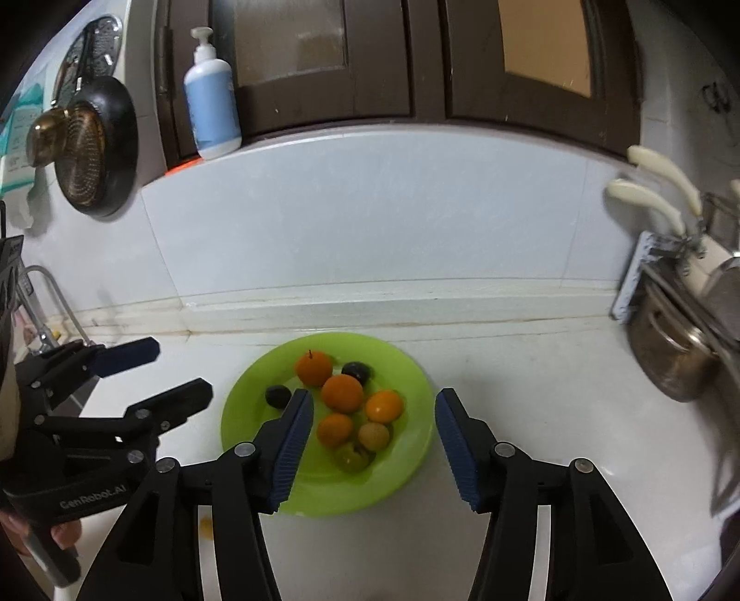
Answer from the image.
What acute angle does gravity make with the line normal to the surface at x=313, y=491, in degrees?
About 19°.
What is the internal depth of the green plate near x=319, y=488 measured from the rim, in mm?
About 16 mm.
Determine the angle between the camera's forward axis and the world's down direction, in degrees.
About 55°.
